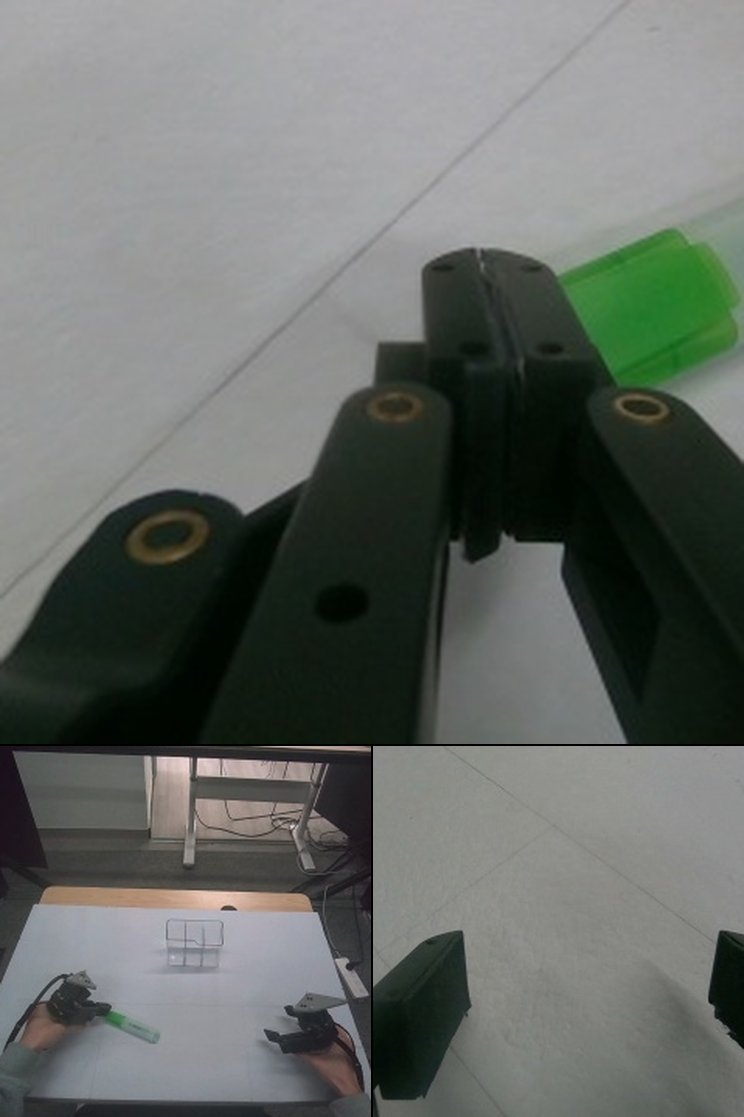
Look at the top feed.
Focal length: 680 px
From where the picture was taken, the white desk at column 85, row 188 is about 5 in away.
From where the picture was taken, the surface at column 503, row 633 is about 4 in away.
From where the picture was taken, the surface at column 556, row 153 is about 5 in away.
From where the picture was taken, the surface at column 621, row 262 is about 4 in away.
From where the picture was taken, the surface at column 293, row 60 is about 5 in away.
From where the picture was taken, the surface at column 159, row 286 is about 5 in away.
